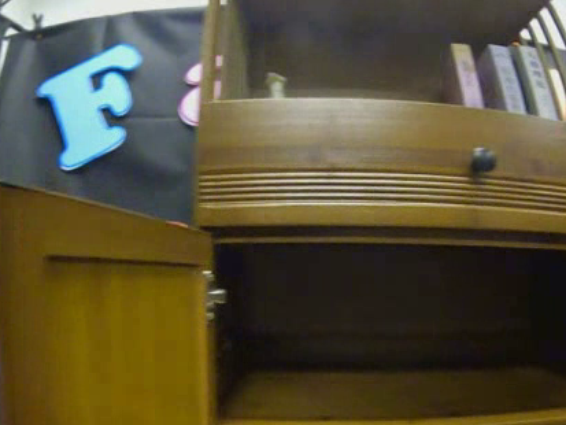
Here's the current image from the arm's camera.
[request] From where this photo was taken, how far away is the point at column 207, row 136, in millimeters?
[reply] Maybe 431 mm.
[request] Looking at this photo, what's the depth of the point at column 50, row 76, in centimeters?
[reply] Around 95.6 cm.
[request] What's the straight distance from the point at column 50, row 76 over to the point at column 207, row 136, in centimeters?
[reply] They're about 79.4 cm apart.
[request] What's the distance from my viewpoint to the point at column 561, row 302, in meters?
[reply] 0.637 m, roughly.
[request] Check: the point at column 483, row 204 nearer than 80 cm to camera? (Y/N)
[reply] Y
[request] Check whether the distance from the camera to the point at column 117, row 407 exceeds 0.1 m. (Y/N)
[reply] Y
